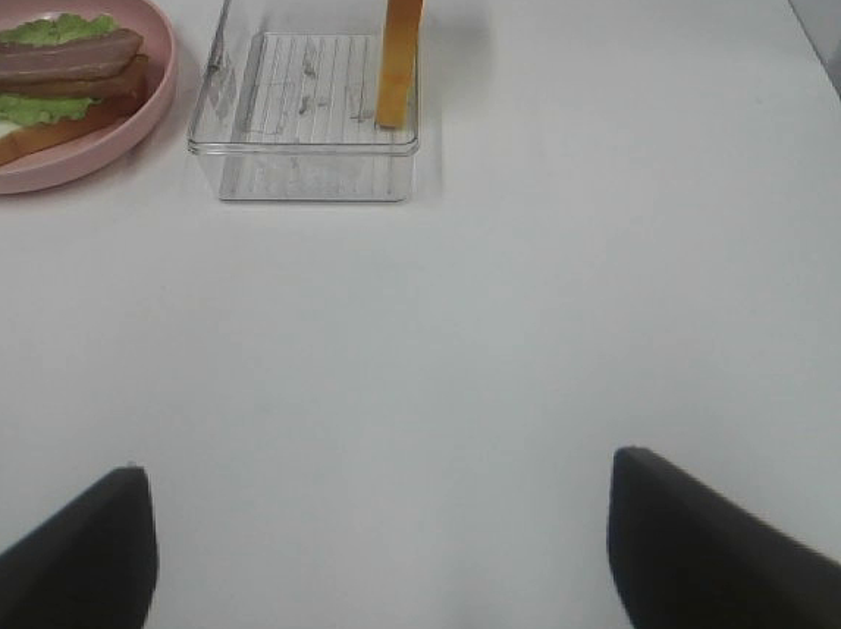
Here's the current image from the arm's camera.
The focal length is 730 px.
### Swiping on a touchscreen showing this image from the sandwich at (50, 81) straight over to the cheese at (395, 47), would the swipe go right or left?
Right.

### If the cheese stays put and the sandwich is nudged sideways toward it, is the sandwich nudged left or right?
Right.

